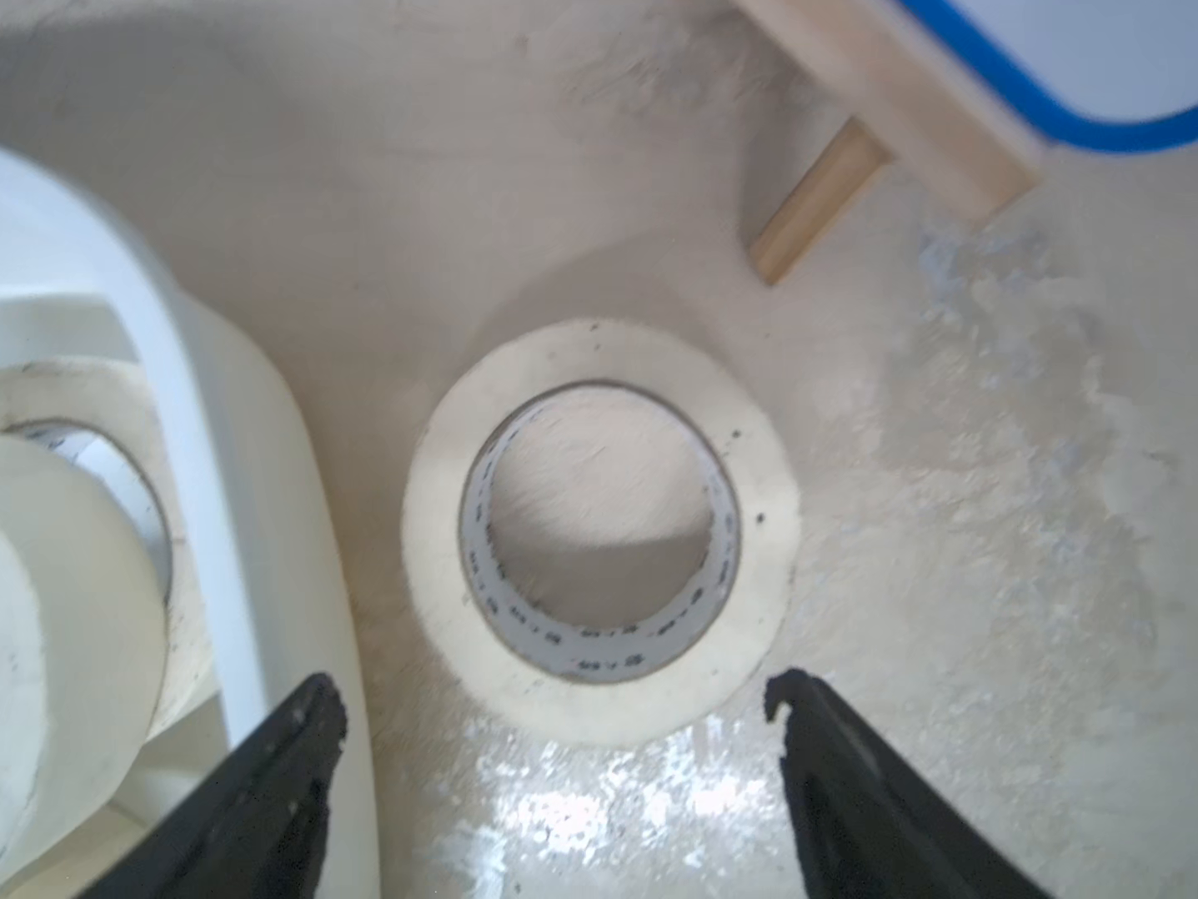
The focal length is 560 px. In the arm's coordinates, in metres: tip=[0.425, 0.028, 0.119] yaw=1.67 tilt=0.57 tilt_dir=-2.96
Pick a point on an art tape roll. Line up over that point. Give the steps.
Art tape roll: at (585, 685)
Spot straight below the gripper: (581, 582)
Offset right in the picture ≈ 0.002 m
Offset up in the picture ≈ -0.020 m
Picture right, in the arm's axes = (cos(yaw), sin(yaw)) = (cos(1.67), sin(1.67)) = (-0.099, 0.995)
Picture up, in the arm's axes = (-sin(yaw), cos(yaw)) = (-0.995, -0.099)
Move = offset right × picture right + offset up × picture up = 0.002 × (-0.099, 0.995) + (-0.020) × (-0.995, -0.099) = (0.020, 0.004) m
Goal = tip + move = (0.425, 0.028) + (0.020, 0.004) = (0.445, 0.032) m
Length of the move = √(0.020² + 0.004²) = 0.02040 m
Lined up already (within 0.02 m)? 0.02040 ≥ 0.02, so no
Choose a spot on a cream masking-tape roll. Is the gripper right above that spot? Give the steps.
Cream masking-tape roll: at (74, 400)
Spot straight below the gripper: (581, 582)
Offset right in the picture ≈ -0.154 m
Offset up in the picture ≈ 0.056 m
Picture right, in the arm's axes = (cos(yaw), sin(yaw)) = (cos(1.67), sin(1.67)) = (-0.099, 0.995)
Picture up, in the arm's axes = (-sin(yaw), cos(yaw)) = (-0.995, -0.099)
Move = offset right × picture right + offset up × picture up = -0.154 × (-0.099, 0.995) + 0.056 × (-0.995, -0.099) = (-0.040, -0.159) m
Goal = tip + move = (0.425, 0.028) + (-0.040, -0.159) = (0.385, -0.131) m
Length of the move = √((-0.040)² + (-0.159)²) = 0.164 m
Lined up (within 0.02 m)? 0.164 ≥ 0.02, so no
